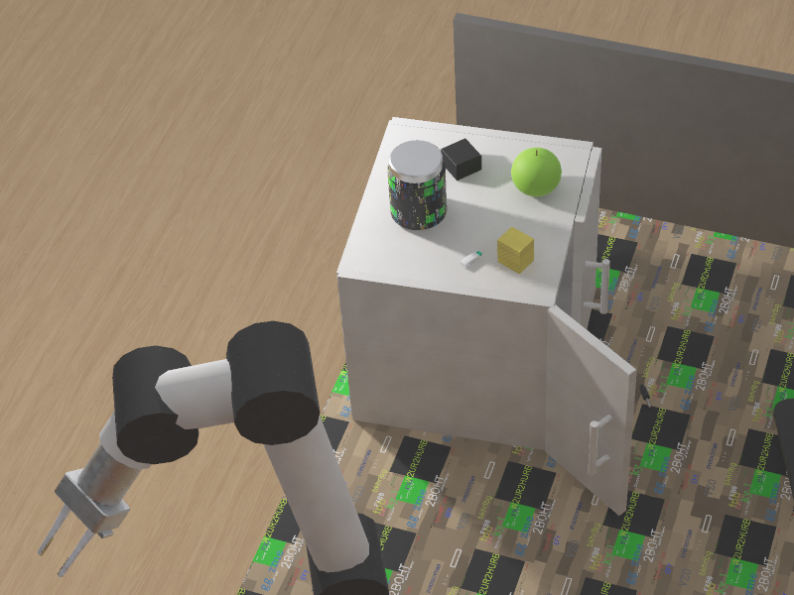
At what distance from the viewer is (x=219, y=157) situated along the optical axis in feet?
14.305

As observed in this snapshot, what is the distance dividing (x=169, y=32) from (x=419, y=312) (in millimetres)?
2309

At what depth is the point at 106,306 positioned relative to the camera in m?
4.060

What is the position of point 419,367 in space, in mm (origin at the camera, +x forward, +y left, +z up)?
(2646, -32, -100)

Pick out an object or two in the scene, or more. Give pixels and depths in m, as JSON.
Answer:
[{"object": "block", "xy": [515, 250], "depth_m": 2.498}]

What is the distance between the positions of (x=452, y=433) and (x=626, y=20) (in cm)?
213.5

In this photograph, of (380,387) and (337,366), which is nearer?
(380,387)

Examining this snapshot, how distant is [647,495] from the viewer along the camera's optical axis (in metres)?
2.660

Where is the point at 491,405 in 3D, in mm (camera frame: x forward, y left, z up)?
(2672, -137, -155)

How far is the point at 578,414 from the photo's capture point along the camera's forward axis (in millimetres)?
2571

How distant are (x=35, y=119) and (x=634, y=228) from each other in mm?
1961

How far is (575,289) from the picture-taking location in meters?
2.693

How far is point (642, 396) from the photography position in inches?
109.19

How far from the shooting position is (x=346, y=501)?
2.260m

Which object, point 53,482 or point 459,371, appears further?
point 53,482

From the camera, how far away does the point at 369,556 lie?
2353 mm

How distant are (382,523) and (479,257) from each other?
0.414 meters

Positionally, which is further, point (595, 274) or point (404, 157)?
point (595, 274)
